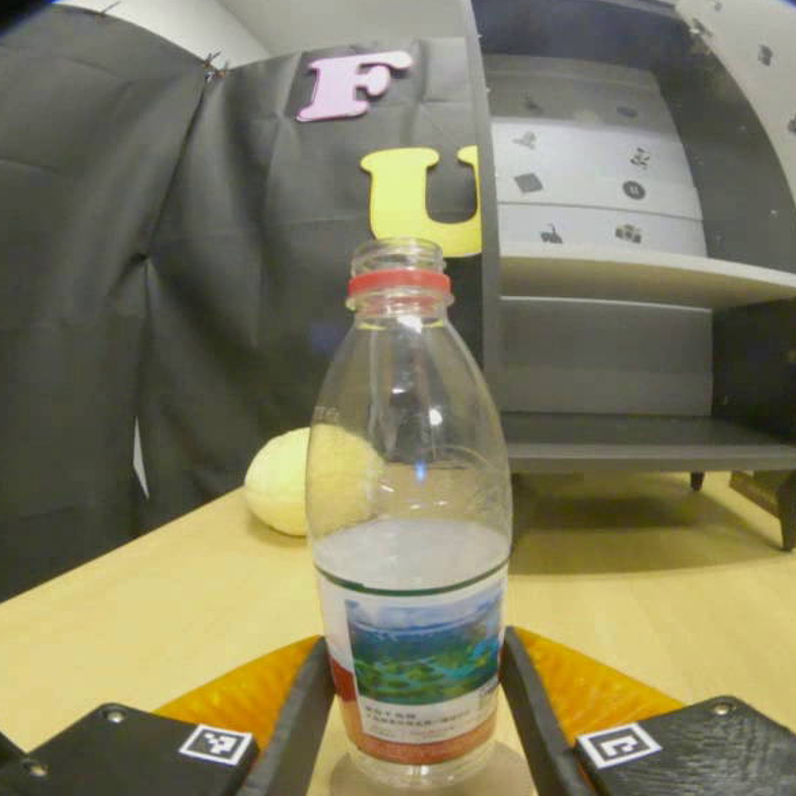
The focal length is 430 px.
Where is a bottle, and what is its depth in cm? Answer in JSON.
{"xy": [405, 444], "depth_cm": 10.7}
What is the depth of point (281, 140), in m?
0.802
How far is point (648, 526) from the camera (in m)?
0.500
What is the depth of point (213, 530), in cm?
51.8
